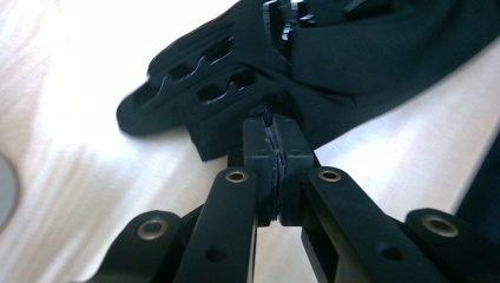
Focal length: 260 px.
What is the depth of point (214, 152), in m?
0.14
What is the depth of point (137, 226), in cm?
6.1
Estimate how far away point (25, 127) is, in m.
0.15
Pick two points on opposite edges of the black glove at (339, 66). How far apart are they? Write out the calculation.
True size: about 22.2 cm
Edges: (136, 89), (476, 52)
Apparent size = sqrt((476 - 136)^2 + (89 - 52)^2) = 342 px
